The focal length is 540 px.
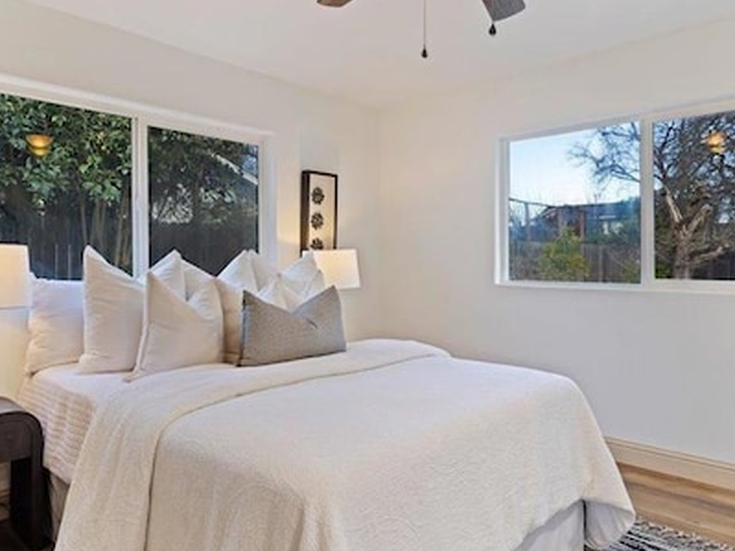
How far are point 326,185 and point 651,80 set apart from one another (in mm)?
2208

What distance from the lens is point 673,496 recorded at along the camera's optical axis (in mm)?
2983

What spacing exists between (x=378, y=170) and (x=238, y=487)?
3.60m

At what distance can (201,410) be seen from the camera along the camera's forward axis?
1703 mm

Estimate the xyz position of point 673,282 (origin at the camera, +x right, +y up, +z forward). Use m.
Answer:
(1.77, -0.04, 3.30)

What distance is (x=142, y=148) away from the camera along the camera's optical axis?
10.3 ft

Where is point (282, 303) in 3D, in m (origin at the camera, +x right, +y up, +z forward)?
(-0.46, -0.14, 2.87)

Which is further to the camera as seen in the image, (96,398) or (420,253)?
(420,253)

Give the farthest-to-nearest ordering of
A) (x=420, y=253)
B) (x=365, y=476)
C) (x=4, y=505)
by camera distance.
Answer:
(x=420, y=253) > (x=4, y=505) > (x=365, y=476)

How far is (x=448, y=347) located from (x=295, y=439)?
9.40 ft

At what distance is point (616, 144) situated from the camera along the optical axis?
11.5 ft

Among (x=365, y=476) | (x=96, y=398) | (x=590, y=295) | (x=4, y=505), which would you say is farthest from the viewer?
(x=590, y=295)

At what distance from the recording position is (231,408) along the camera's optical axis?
1715 mm

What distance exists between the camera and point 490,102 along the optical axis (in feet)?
12.9

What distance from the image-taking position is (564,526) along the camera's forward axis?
219 cm

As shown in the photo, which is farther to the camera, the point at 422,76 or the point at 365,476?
the point at 422,76

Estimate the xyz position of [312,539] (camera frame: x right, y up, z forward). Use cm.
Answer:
(-12, -58, 121)

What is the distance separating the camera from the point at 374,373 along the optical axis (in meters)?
2.28

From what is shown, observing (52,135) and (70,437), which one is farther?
(52,135)

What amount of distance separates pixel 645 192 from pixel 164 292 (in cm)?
283

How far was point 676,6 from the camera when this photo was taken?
2.83 metres

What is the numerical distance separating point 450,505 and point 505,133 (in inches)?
116

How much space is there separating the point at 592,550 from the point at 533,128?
254cm
